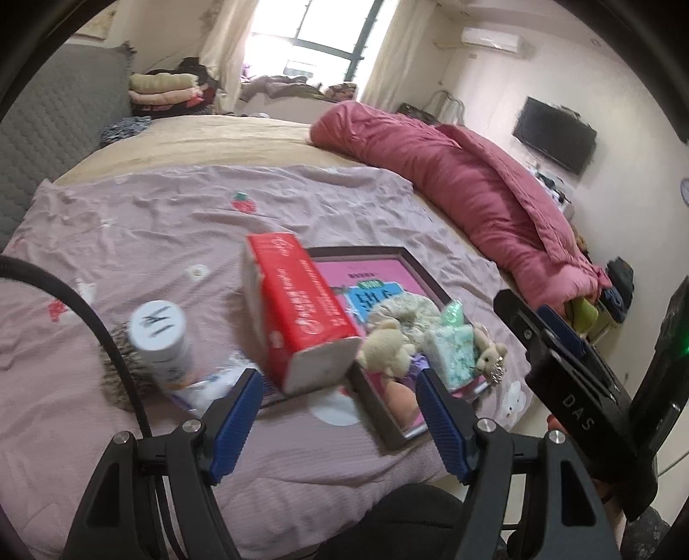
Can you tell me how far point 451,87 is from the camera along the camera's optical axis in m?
2.297

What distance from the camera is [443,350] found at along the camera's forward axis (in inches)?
11.11

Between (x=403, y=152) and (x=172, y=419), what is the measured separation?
1085 millimetres

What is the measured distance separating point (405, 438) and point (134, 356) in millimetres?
288

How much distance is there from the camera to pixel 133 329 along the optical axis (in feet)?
0.514

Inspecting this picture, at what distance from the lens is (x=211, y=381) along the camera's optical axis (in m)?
0.209

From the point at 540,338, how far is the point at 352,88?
332.8 cm

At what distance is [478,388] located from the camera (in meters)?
0.325

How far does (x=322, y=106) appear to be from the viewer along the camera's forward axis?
2.414 metres

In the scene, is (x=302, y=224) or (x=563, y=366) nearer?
(x=563, y=366)

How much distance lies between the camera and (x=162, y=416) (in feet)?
0.653

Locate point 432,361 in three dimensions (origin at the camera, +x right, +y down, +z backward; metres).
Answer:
(0.106, 0.070, -0.287)

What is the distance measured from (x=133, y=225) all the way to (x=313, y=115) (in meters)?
2.866

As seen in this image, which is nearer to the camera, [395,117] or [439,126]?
[439,126]

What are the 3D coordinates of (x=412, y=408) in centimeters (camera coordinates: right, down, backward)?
(7.3, 11.0, -24.6)

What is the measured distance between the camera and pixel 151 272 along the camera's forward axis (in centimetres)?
31.4

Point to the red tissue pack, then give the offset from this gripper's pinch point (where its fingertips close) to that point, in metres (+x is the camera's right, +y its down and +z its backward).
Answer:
(296, 309), offset (-0.041, -0.027, -0.110)

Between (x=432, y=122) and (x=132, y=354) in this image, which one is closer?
(x=132, y=354)
